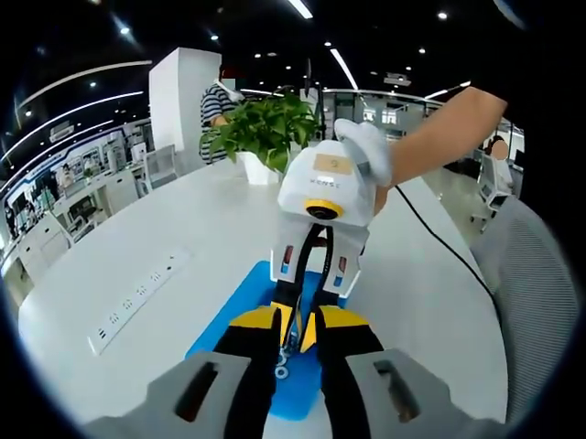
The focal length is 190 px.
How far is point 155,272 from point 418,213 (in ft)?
2.077

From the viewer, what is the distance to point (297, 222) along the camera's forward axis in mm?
180

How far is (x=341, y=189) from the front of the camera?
0.116 m

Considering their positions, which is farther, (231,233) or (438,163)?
(231,233)

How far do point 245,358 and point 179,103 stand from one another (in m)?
3.252

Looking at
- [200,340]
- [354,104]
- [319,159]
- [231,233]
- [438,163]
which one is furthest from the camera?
[354,104]

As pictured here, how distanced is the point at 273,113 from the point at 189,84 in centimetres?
294.6

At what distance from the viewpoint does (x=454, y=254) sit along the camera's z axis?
29.5cm

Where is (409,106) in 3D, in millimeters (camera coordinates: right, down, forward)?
(3452, -3479, 4420)

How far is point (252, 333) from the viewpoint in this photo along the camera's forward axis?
80 millimetres

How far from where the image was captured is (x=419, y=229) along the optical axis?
0.384 metres

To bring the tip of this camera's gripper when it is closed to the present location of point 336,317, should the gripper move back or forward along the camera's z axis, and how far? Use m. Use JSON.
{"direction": "back", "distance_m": 0.021}

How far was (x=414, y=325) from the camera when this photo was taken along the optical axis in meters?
0.191

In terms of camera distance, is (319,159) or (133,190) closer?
(319,159)

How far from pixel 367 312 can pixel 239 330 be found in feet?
0.656

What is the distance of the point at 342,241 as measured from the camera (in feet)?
0.554

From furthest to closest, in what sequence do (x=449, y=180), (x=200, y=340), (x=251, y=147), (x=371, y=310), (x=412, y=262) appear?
(x=449, y=180)
(x=251, y=147)
(x=412, y=262)
(x=371, y=310)
(x=200, y=340)

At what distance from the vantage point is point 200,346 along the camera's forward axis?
14.3 cm

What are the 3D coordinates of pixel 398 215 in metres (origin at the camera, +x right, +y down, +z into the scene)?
(0.258, -0.012, 0.443)

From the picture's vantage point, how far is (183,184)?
78.5 cm

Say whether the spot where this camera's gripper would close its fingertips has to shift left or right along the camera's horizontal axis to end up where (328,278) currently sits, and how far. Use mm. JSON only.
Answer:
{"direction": "right", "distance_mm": 24}

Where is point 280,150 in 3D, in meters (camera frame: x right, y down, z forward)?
(-0.049, -0.211, 0.557)

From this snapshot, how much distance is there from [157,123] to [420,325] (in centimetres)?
386.7

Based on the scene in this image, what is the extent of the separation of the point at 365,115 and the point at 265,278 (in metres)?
6.361

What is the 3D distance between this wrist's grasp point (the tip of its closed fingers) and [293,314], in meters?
0.054

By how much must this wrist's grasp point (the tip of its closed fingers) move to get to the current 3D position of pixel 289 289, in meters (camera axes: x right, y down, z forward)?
(-0.010, 0.004, 0.051)
